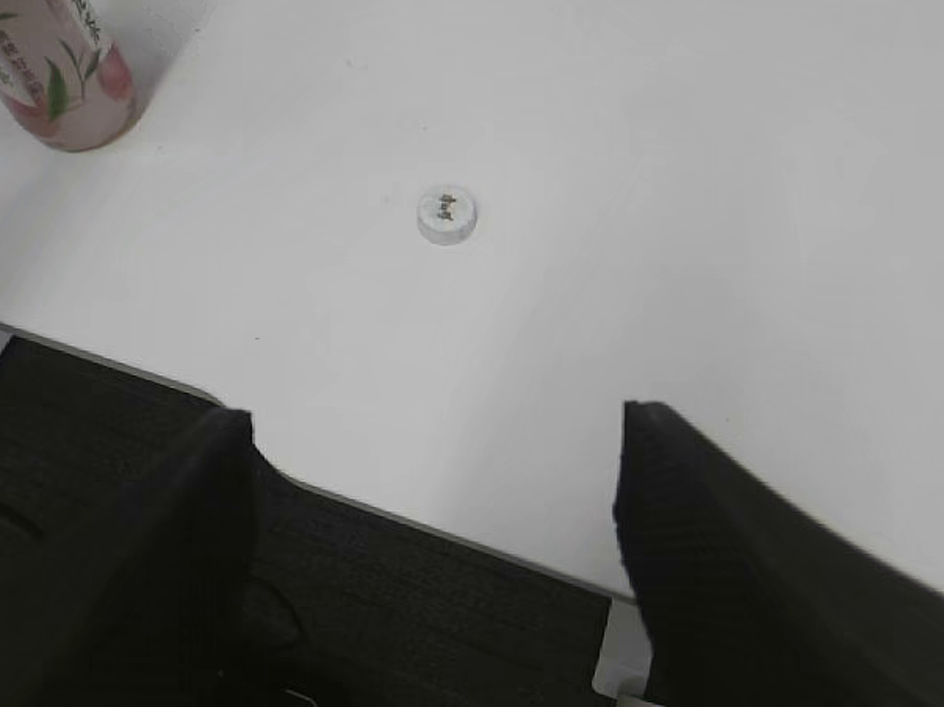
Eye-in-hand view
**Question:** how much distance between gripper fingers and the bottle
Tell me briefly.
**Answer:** Distance is 33.8 cm.

